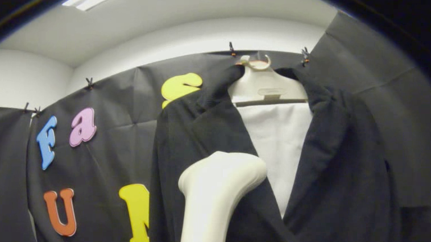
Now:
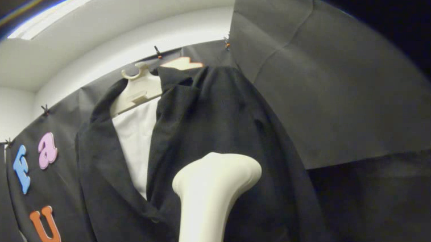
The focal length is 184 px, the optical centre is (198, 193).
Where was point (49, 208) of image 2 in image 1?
[70, 191]
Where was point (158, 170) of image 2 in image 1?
[310, 191]
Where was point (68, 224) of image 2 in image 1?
[89, 213]
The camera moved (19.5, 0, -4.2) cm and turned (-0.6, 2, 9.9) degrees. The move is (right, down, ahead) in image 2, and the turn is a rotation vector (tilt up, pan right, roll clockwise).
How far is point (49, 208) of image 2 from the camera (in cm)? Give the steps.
Match in image 1: (70, 191)
Lens distortion: too large to triangulate
Depth by eye ≈ 83.6 cm
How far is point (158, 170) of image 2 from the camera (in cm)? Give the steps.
Match in image 1: (310, 191)
Lens distortion: too large to triangulate
Depth by eye ≈ 26.3 cm
